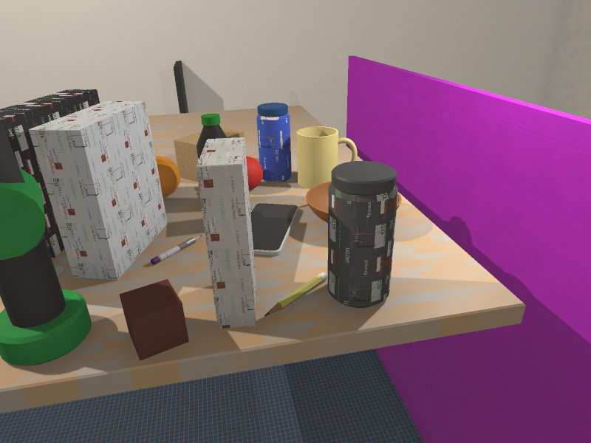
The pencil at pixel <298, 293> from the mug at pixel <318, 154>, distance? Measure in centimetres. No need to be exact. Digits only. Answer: 35
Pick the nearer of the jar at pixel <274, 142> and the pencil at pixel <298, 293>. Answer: pencil
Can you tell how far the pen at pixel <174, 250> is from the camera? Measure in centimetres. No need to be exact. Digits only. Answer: 60
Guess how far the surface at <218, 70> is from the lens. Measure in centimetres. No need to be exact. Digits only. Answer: 277
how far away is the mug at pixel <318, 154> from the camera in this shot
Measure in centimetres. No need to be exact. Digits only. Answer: 78
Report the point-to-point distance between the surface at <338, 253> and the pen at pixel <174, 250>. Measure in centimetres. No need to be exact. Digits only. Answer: 26
